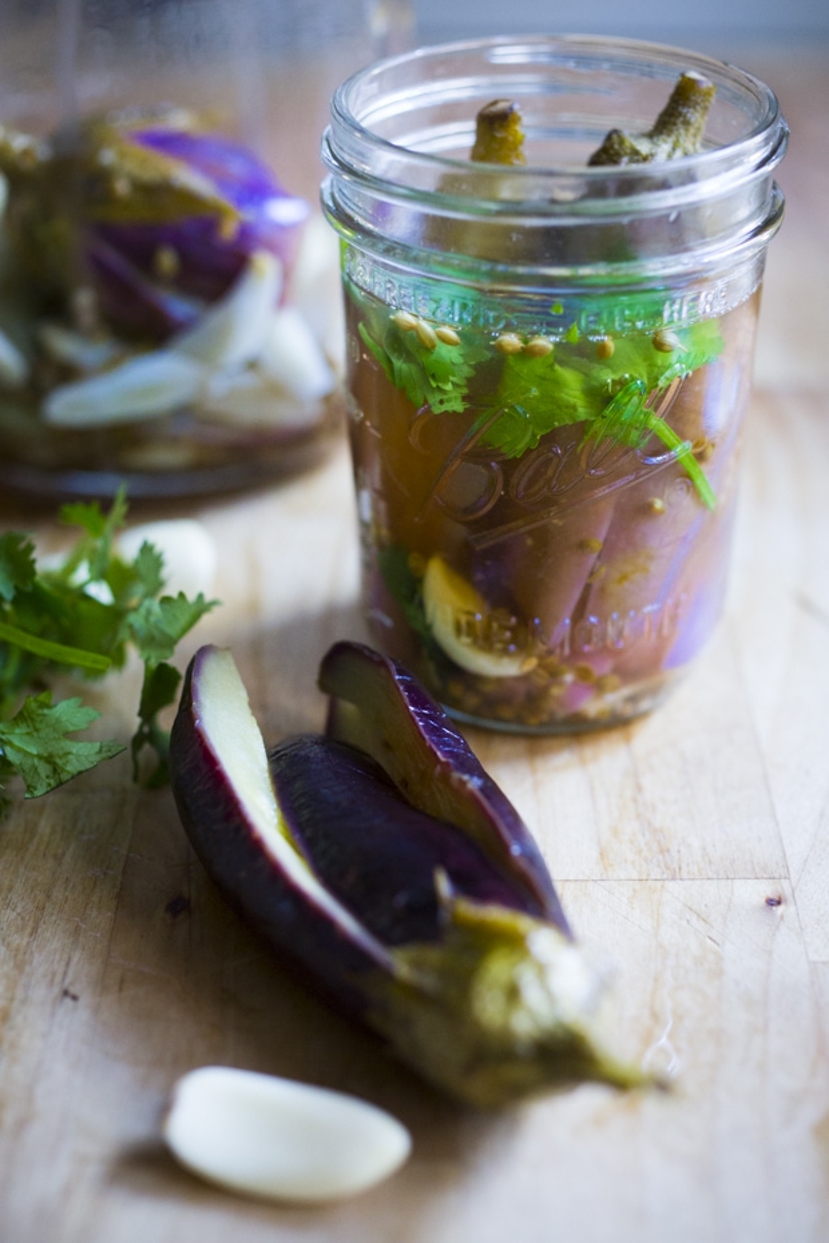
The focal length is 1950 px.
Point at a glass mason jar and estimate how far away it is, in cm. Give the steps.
Pixel: (548, 368)
Edge pixels: (543, 731), (548, 36)
Apparent size = √((548 − 543)² + (731 − 36)²) = 695 px
Physical size ≈ 12.8 cm
Distance = focal length × physical size ÷ apparent size = 1950 × 12.8 ÷ 695 = 35.9 cm
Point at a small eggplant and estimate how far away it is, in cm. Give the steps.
Pixel: (391, 880)
Edge pixels: (194, 659), (615, 1084)
Apparent size = √((615 − 194)² + (1084 − 659)²) = 598 px
Physical size ≈ 9.8 cm
Distance = focal length × physical size ÷ apparent size = 1950 × 9.8 ÷ 598 = 32.0 cm
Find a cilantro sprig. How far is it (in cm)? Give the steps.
Pixel: (548, 385)
Edge pixels: (367, 348), (712, 361)
Apparent size = √((712 − 367)² + (361 − 348)²) = 345 px
Physical size ≈ 6.1 cm
Distance = focal length × physical size ÷ apparent size = 1950 × 6.1 ÷ 345 = 34.5 cm
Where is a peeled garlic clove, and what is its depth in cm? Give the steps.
Pixel: (280, 1136)
Edge pixels: (167, 1115), (405, 1158)
Apparent size = √((405 − 167)² + (1158 − 1115)²) = 242 px
Physical size ≈ 3.8 cm
Distance = focal length × physical size ÷ apparent size = 1950 × 3.8 ÷ 242 = 30.6 cm
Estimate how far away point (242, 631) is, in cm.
42.9
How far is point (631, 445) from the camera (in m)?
0.351
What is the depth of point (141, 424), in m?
0.461
